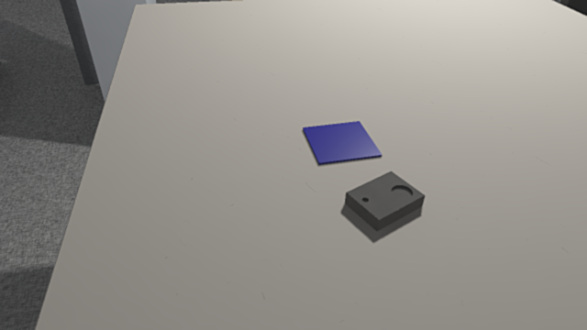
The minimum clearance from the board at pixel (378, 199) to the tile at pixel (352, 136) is 5.4 cm.
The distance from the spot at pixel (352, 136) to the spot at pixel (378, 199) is 16.0 cm.
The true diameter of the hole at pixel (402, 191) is 2.6 cm.
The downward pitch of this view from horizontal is 37 degrees.
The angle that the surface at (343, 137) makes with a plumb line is 90 degrees.
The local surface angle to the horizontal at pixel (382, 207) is 0 degrees.
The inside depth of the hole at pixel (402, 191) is 0.4 cm.
